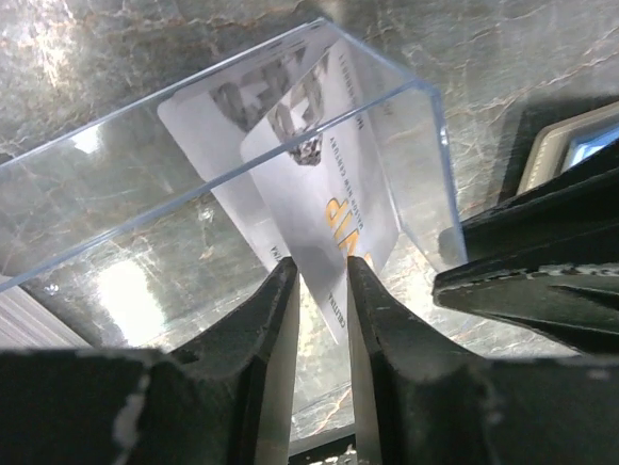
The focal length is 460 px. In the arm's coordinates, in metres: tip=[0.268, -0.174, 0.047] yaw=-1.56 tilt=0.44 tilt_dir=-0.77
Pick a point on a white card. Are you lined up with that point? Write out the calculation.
White card: at (320, 181)
Spot straight below the gripper: (323, 267)
Offset right in the picture ≈ 0.001 m
Offset up in the picture ≈ 0.028 m
Picture right, in the arm's axes = (cos(yaw), sin(yaw)) = (cos(-1.56), sin(-1.56)) = (0.011, -1.000)
Picture up, in the arm's axes = (-sin(yaw), cos(yaw)) = (1.000, 0.011)
Move = offset right × picture right + offset up × picture up = 0.001 × (0.011, -1.000) + 0.028 × (1.000, 0.011) = (0.028, -0.001) m
Goal = tip + move = (0.268, -0.174) + (0.028, -0.001) = (0.296, -0.175) m
Distance to move = √(0.028² + (-0.001)²) = 0.028 m
Lined up (within 0.02 m)? 0.028 ≥ 0.02, so no
